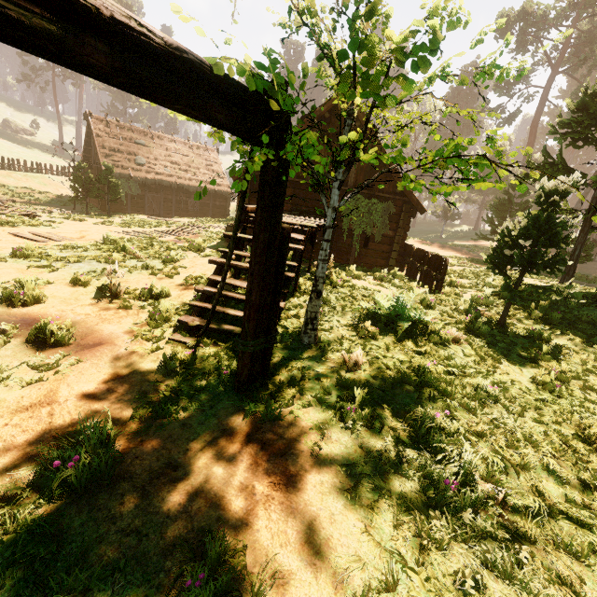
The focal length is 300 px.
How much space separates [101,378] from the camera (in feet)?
13.5

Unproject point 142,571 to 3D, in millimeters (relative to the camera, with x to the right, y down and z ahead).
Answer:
(-1077, 1880, 2057)

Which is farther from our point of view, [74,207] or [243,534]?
[74,207]

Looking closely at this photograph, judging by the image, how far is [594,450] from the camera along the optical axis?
3.71 meters

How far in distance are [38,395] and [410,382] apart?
16.0 ft

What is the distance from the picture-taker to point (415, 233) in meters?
44.5

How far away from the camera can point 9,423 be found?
3207 mm

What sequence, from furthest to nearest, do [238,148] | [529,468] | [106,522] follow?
[238,148]
[529,468]
[106,522]

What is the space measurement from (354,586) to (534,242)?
731 centimetres

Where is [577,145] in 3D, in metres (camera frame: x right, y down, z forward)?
(10.00, -5.46, 10.68)

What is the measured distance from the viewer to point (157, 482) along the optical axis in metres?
2.70

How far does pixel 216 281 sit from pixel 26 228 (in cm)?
979

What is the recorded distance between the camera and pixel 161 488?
2.65m

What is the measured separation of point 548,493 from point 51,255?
1126cm

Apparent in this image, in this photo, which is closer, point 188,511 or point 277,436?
point 188,511

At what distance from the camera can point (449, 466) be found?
2996 mm

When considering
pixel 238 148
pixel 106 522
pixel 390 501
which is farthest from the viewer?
pixel 238 148

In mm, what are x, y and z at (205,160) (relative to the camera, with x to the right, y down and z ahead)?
(-10173, -15081, 32719)

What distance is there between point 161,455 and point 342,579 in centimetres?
193

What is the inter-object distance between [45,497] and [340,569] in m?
2.44

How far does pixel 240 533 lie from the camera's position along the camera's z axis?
234 cm

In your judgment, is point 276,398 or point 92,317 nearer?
point 276,398

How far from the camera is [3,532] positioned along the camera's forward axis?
2.20 m
